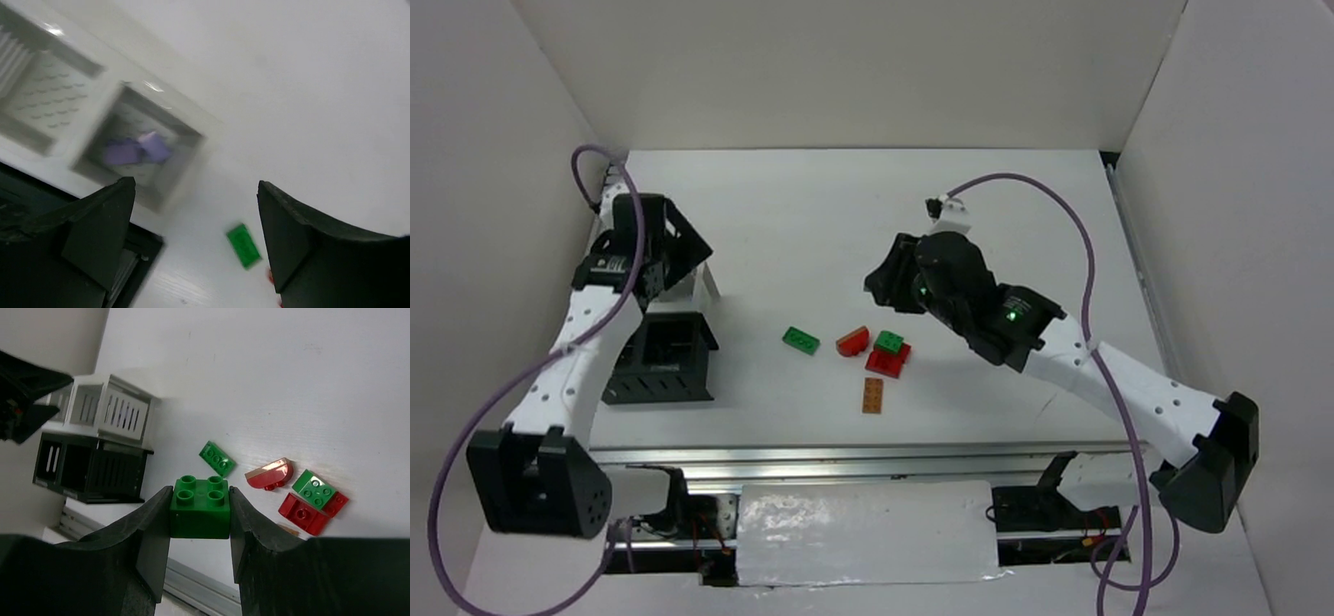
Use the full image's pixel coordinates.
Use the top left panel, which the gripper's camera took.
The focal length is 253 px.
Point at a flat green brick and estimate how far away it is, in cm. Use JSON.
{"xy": [243, 245], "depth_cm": 36.6}
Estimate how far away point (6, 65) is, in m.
0.21
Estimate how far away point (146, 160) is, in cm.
28.8
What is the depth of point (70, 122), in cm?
17.4
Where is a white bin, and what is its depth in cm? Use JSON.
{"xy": [138, 150], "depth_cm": 27.0}
